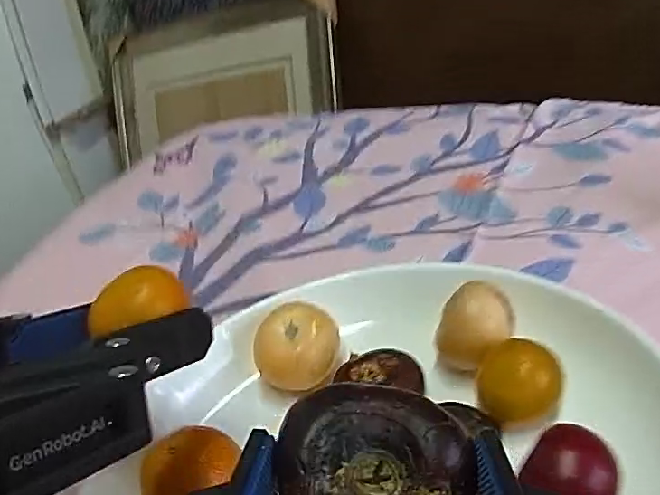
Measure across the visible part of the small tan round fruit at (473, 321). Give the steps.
True span ≈ 4.0 cm
Edge pixels: (439, 354), (504, 294)
Apparent span = √((504 − 439)² + (354 − 294)²) = 88 px
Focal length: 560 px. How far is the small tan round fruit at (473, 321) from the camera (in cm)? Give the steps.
Distance = focal length × true span / apparent span = 560 × 4.0 / 88 = 25.5 cm
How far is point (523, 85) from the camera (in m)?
1.010
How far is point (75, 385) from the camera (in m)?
0.109
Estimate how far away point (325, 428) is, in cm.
11.6
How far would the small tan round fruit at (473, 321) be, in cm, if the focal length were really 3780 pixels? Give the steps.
Distance = focal length × true span / apparent span = 3780 × 4.0 / 88 = 171.8 cm
